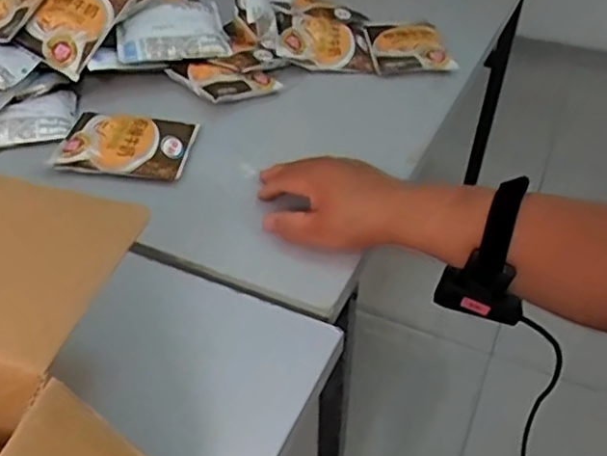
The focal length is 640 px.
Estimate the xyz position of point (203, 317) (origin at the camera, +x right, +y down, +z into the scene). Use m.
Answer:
(-0.082, 0.074, 0.529)

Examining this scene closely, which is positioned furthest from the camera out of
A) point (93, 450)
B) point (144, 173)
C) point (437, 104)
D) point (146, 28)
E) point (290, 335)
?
point (437, 104)

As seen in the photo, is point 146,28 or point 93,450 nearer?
point 93,450

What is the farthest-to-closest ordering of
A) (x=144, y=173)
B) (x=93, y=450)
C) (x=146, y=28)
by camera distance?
(x=146, y=28), (x=144, y=173), (x=93, y=450)

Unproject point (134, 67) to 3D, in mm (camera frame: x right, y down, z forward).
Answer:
(-200, -190, 759)

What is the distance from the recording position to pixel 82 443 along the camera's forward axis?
12.64 inches

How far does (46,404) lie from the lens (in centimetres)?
31.5

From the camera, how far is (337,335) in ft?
1.629

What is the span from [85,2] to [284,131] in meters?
0.274

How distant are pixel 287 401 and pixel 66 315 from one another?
0.663 ft

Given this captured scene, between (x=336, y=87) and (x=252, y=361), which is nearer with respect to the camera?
(x=252, y=361)

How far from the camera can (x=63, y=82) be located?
0.749m

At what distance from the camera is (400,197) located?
51.1 centimetres

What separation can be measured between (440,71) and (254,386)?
19.59 inches

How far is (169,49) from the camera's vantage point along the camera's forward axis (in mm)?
749

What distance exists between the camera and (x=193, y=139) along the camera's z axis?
0.686 meters

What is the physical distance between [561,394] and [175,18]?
72.9 cm

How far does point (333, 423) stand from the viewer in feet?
2.715

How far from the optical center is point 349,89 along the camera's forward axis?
82.1 centimetres

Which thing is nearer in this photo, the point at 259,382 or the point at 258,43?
the point at 259,382

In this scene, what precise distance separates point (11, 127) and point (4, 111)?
3.3 centimetres

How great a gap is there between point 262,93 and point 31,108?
260mm

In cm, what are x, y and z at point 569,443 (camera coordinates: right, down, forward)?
(39.0, 31.6, 94.9)
